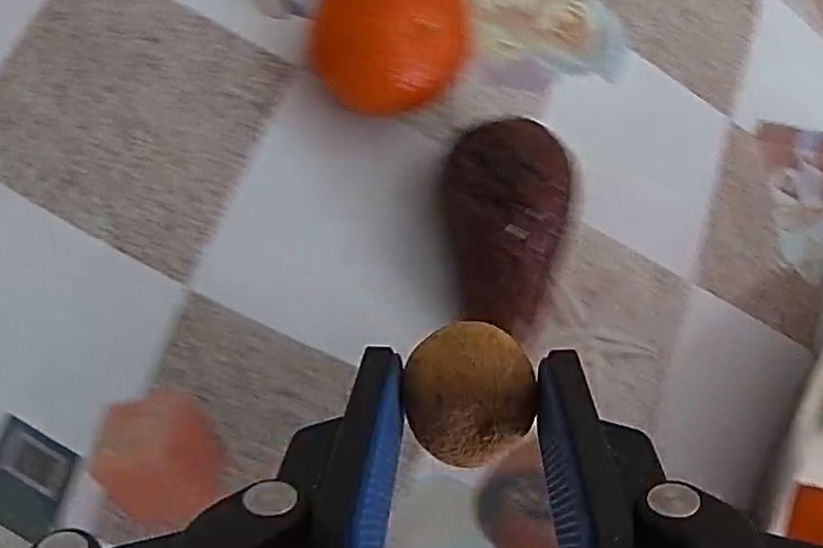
The true width of the small brown kiwi-like fruit at (465, 386) is 2 cm.
From the camera's viewpoint, the farther of the small brown kiwi-like fruit at (465, 386) and the dark wrinkled fruit at (509, 171) is the dark wrinkled fruit.
